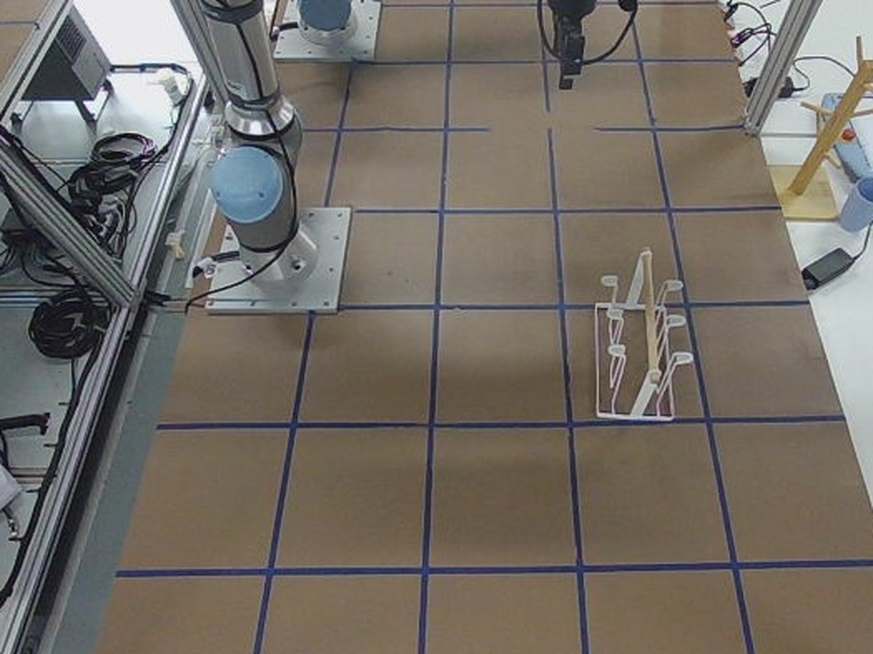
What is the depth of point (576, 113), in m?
1.440
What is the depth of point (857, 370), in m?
1.191
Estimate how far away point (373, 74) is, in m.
1.513
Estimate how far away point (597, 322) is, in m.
1.148
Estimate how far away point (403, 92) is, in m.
1.491
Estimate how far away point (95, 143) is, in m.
2.302
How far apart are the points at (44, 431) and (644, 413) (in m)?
1.717
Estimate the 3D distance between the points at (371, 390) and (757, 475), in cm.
67.1
